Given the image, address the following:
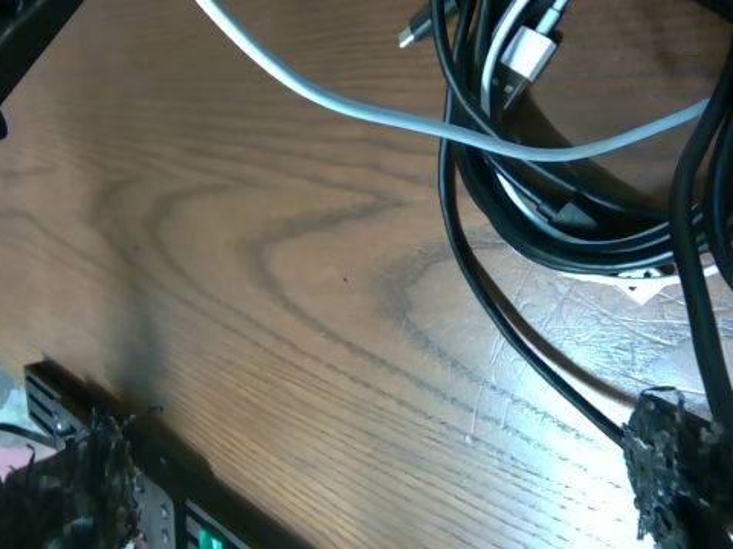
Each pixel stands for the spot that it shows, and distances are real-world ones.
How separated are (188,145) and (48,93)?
22.4 centimetres

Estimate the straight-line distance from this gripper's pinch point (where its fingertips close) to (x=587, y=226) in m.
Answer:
0.111

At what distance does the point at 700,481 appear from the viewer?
0.072m

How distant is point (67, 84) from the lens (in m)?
0.402

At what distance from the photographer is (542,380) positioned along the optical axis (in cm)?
18.4

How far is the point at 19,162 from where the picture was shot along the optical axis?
499mm

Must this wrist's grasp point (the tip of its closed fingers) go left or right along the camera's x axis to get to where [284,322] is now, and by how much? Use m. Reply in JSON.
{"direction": "left", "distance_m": 0.044}

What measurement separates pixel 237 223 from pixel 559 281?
0.603 ft

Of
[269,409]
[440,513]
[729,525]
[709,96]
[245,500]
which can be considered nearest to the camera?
[729,525]

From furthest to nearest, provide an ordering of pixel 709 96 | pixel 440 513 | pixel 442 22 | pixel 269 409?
1. pixel 269 409
2. pixel 440 513
3. pixel 442 22
4. pixel 709 96

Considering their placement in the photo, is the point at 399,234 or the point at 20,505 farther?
the point at 399,234

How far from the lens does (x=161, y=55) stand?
31.1 centimetres

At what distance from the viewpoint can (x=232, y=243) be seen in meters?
0.291

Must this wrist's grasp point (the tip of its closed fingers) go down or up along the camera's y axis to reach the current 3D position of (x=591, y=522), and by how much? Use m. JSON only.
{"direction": "down", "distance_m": 0.056}

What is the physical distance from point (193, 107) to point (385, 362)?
0.193 metres

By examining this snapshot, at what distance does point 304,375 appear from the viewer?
268mm

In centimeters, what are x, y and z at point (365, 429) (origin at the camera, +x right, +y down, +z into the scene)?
(0.0, 7.6, 24.4)

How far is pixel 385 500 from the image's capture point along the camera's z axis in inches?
9.56

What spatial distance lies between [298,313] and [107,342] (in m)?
0.248

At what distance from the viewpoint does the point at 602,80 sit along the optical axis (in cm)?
15.7

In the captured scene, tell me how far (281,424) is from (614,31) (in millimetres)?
246

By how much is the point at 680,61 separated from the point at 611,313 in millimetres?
79

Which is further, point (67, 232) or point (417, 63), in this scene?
point (67, 232)

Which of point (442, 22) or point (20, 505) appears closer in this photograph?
point (20, 505)

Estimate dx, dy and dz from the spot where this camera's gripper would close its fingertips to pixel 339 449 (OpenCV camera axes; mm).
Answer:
(-13, 57, 163)

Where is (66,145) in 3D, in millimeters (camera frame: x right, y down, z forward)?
(-258, -111, 421)

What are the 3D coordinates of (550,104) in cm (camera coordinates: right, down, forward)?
(6.3, -5.8, 16.8)
